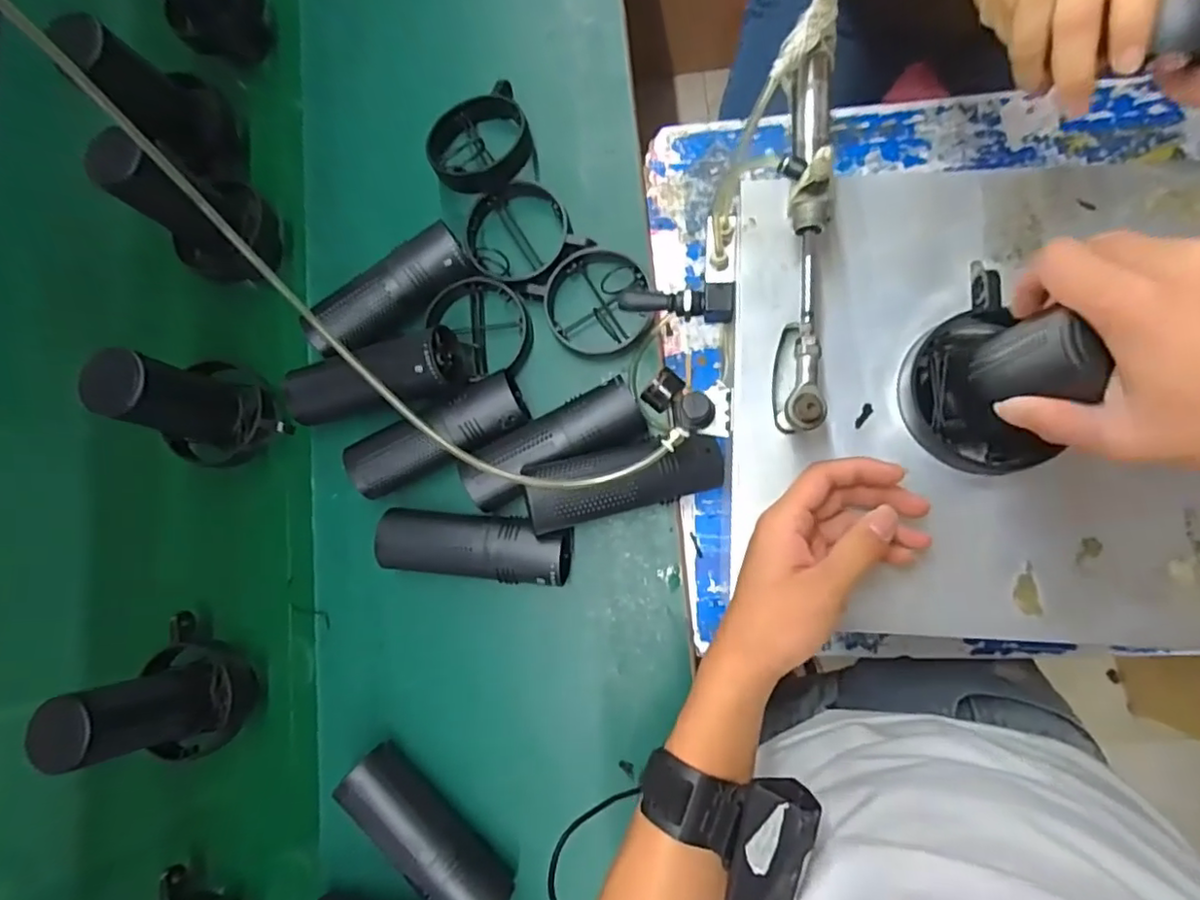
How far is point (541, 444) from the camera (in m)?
0.504
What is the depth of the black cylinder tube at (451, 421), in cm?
55.2
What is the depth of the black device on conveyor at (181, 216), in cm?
55.9
